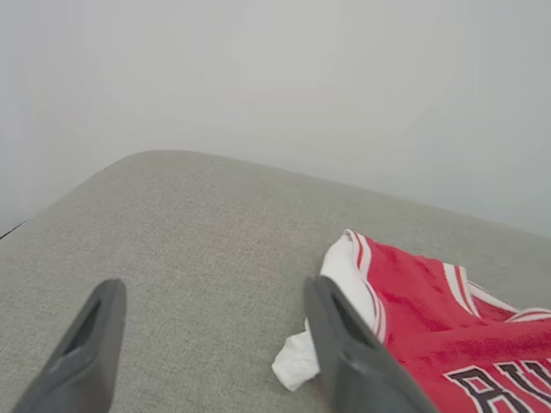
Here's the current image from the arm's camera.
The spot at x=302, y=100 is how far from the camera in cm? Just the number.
60.2

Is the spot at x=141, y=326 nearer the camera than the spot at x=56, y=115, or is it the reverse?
spot at x=141, y=326

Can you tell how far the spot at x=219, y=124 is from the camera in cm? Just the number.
63.6

